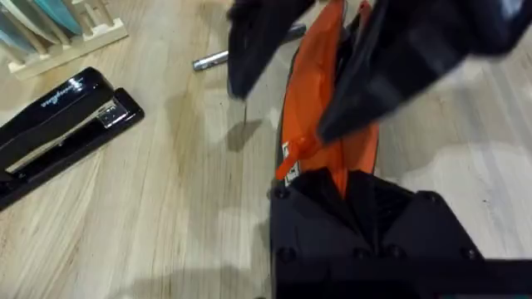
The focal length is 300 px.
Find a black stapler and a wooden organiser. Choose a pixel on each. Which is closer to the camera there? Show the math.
Black stapler: pixel (67, 124), depth ≈ 26.0 cm
Wooden organiser: pixel (104, 30), depth ≈ 34.2 cm
Depths: 26.0 < 34.2
Closer: black stapler
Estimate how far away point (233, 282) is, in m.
0.25
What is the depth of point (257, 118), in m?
0.32
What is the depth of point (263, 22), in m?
0.18
